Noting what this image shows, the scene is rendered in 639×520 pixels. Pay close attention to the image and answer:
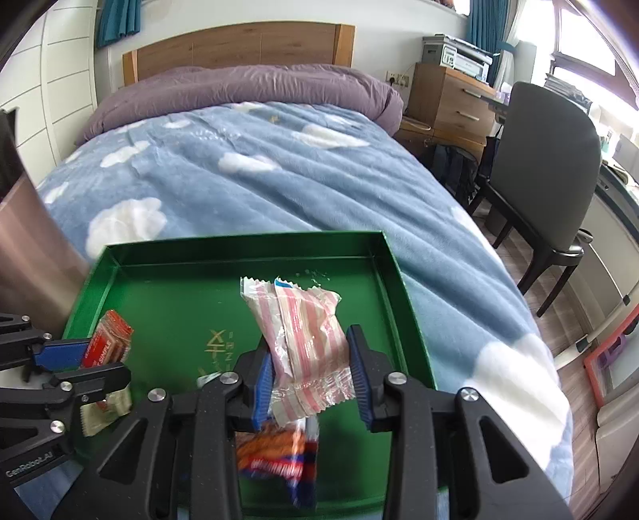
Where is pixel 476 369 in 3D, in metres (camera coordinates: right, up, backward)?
(0.136, -0.083, -0.157)

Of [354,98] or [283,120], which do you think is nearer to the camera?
[283,120]

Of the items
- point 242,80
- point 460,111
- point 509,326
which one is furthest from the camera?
point 460,111

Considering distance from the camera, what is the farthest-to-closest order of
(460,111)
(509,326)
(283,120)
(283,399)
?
(460,111)
(283,120)
(509,326)
(283,399)

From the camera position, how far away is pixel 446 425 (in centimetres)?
6.0

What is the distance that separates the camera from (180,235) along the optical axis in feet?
0.820

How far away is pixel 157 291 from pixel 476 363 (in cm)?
29.4

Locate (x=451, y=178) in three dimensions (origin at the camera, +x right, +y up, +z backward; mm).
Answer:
(744, 475, -1095)

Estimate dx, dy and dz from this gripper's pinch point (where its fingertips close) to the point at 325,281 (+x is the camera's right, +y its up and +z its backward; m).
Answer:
(0.011, 0.024, -0.090)

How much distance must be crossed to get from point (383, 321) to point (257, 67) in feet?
3.964

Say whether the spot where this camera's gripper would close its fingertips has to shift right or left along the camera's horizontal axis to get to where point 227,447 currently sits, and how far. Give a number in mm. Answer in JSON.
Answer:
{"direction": "left", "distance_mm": 23}

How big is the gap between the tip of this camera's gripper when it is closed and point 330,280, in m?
0.097

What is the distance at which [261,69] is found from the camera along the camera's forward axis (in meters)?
0.815

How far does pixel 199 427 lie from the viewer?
53mm

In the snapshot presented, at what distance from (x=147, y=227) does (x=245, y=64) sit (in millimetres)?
1445

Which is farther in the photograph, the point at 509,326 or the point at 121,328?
the point at 509,326

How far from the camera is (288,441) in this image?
9.8cm

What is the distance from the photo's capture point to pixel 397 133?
1165mm

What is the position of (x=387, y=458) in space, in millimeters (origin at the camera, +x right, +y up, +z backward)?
(50, -127, -123)

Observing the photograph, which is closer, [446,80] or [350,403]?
[350,403]

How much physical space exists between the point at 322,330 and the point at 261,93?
0.993 m

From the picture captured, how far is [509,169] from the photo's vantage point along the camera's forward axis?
57.7 centimetres

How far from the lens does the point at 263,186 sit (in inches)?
12.56

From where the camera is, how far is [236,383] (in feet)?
0.246

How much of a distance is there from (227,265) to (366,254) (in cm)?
13.5

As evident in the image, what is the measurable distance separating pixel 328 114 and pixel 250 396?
83.2cm

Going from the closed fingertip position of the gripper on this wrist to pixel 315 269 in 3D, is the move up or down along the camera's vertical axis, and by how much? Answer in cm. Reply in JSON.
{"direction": "up", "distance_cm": 3.5}
